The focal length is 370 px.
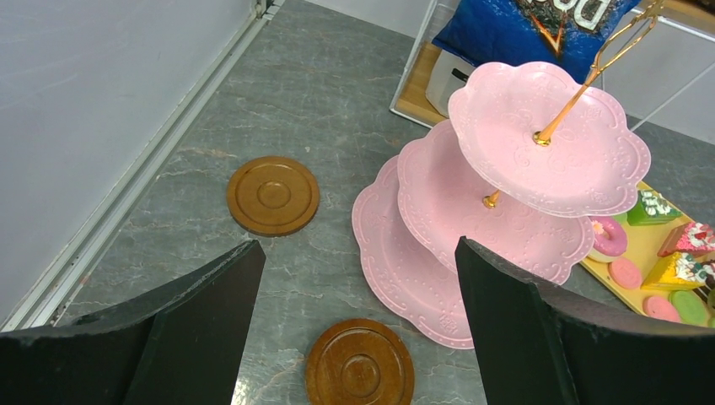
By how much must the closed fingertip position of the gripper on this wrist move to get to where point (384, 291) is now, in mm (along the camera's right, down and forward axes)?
(26, 79, 253)

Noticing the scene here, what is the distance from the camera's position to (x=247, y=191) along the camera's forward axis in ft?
1.434

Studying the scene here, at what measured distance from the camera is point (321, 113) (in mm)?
535

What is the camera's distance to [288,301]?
1.277ft

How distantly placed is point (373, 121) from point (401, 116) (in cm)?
4.9

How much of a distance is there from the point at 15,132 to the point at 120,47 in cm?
14.0

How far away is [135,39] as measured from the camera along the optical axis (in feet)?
1.357

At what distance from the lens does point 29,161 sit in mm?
335

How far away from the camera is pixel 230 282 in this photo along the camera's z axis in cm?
11.0

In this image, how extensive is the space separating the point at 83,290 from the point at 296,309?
0.687 feet

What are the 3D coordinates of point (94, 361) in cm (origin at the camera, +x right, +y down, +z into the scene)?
(-4.0, 2.4, 5.4)

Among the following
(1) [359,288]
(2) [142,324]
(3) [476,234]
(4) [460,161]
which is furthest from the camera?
(1) [359,288]

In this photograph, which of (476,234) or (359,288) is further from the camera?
(359,288)

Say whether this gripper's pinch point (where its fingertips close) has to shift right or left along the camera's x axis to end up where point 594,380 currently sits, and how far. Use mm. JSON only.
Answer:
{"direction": "right", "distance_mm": 43}

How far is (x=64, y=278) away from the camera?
38.9cm

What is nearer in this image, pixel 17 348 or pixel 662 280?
pixel 17 348

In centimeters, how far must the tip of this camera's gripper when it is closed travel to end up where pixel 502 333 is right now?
6.5

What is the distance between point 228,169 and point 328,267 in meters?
0.179

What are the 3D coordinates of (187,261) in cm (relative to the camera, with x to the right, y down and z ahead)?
(-18.9, 6.2, 39.0)

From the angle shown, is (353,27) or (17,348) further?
(353,27)

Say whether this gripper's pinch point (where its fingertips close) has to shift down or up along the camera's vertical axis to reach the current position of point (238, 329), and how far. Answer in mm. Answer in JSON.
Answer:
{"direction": "down", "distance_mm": 22}

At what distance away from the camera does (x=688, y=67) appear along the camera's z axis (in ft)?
1.972

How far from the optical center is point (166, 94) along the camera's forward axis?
50.3 cm

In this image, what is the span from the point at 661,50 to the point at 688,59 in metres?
0.047

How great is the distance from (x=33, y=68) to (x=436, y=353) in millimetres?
466

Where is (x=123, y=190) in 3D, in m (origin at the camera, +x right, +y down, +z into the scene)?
(-0.304, -0.017, 0.458)

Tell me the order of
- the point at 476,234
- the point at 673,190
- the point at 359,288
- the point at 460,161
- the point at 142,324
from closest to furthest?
the point at 142,324
the point at 476,234
the point at 460,161
the point at 359,288
the point at 673,190
